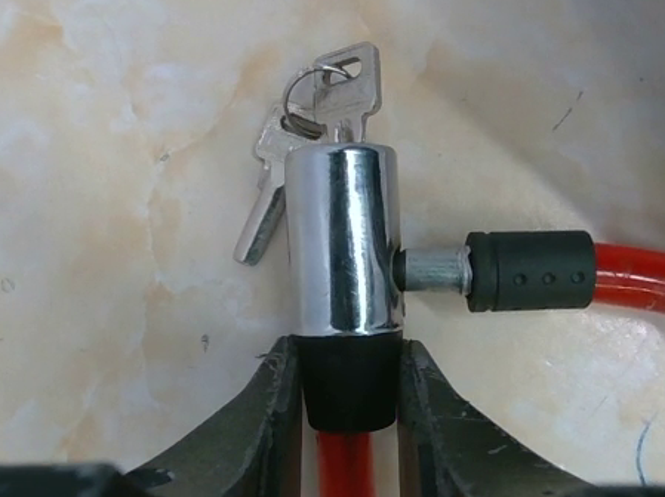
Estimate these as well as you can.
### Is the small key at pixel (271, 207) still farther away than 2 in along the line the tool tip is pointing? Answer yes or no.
no

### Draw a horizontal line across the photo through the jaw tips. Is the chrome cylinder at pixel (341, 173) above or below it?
above

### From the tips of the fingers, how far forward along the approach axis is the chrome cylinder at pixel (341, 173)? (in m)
0.017 m

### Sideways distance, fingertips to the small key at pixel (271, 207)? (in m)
0.020 m to the left

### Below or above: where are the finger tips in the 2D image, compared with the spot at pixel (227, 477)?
above

